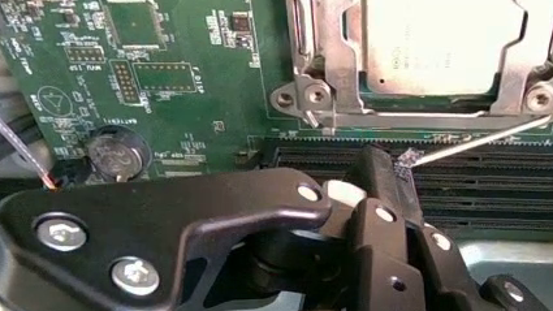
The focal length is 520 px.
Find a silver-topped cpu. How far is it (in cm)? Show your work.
Location: (444, 16)
Endpoints: (366, 20), (522, 20)
Apparent size = 522 - 366 = 156 px
True size ≈ 4.3 cm
Distance from the camera = focal length × true size / apparent size = 520 × 4.3 / 156 = 14.3 cm
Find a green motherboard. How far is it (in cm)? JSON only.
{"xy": [158, 59], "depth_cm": 16.9}
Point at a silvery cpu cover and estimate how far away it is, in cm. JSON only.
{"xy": [337, 24], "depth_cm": 14.8}
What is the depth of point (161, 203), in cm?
8.7
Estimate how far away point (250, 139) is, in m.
0.187
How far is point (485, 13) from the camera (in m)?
0.140
